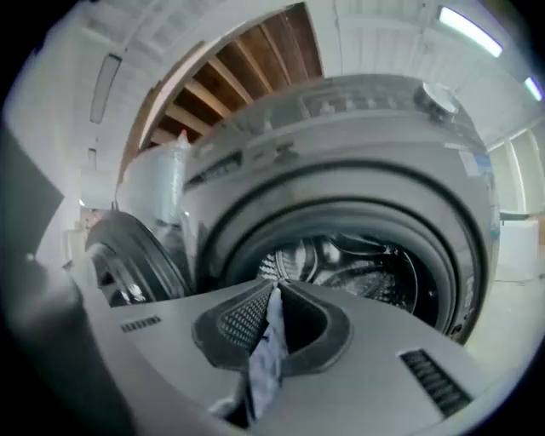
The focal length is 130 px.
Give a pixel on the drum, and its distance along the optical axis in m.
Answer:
[358, 260], 0.501 m

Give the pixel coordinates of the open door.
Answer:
(128, 263)

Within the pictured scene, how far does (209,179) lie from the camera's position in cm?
19.1

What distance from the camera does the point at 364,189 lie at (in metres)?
0.11

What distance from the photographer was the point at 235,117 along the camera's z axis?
174mm

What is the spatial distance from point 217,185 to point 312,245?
1.698 feet

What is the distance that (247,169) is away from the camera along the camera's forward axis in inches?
6.05

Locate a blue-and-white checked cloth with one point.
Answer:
(265, 358)

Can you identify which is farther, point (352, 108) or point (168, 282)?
point (168, 282)

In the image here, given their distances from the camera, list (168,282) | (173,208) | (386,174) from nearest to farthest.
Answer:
(386,174) → (168,282) → (173,208)

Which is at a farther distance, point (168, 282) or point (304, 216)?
point (168, 282)

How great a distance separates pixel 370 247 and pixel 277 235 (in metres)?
0.53

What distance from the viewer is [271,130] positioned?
14.1cm

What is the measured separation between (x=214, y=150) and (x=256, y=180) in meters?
0.12

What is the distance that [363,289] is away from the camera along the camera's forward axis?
18.88 inches

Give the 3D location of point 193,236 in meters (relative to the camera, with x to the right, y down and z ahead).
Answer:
(-0.146, 0.033, 0.205)

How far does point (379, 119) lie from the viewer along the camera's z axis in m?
0.09

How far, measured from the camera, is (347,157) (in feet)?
0.36

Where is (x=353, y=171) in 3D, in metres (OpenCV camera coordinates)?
(0.078, -0.046, 0.113)

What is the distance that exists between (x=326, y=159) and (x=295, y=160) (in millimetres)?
32
